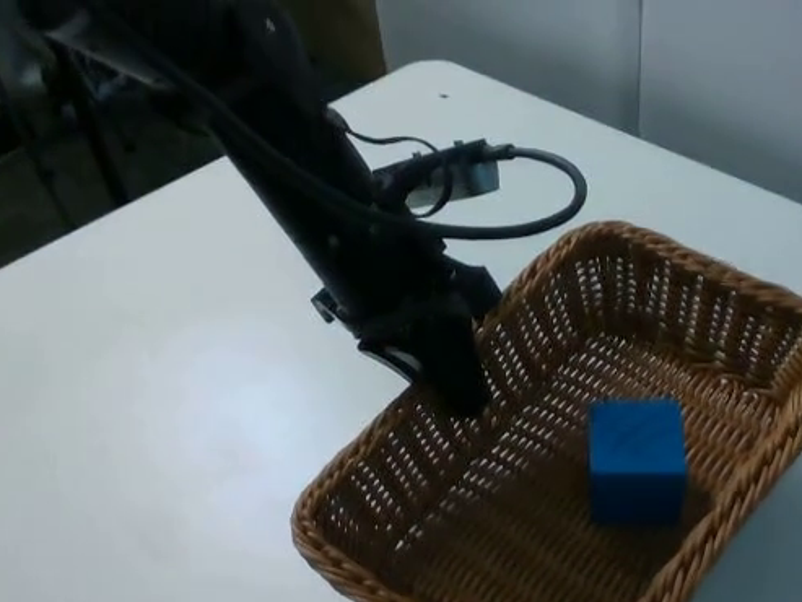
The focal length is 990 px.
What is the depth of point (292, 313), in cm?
75.4
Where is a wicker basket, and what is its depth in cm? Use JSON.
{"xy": [438, 516], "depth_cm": 58.6}
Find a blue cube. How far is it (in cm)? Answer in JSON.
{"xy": [636, 436], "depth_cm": 54.4}
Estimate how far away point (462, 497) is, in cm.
59.5
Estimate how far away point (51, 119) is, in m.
2.399
